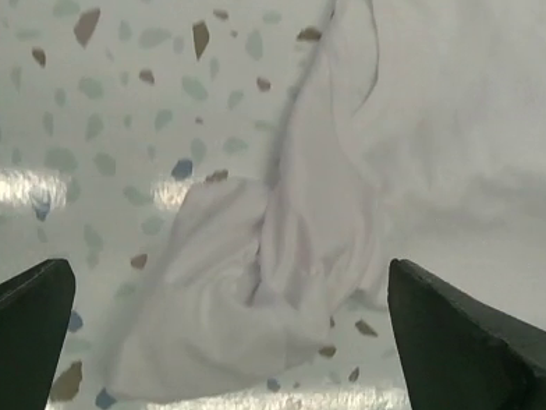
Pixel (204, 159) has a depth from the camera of 0.355 meters.
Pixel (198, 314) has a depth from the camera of 0.311 meters.
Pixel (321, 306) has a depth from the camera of 0.327 meters.
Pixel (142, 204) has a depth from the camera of 0.341 meters.
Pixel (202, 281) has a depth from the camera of 0.326 meters.
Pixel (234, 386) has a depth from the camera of 0.324 meters.
